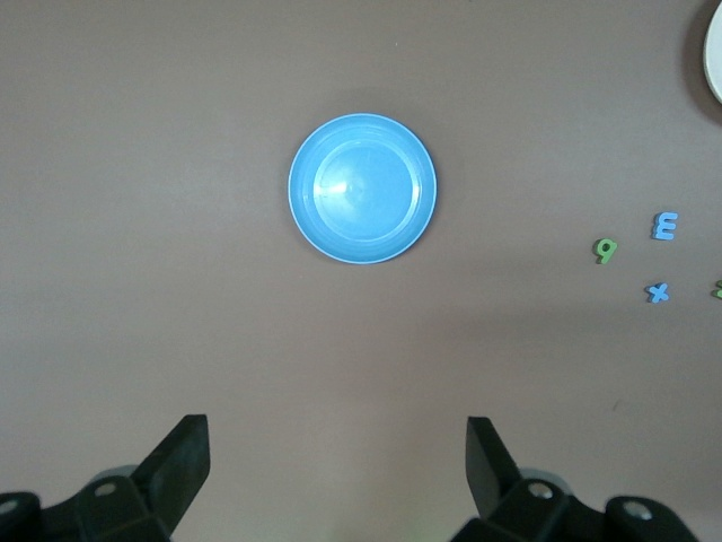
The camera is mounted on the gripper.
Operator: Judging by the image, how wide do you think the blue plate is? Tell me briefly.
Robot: Measured across, the blue plate comes to 201 mm.
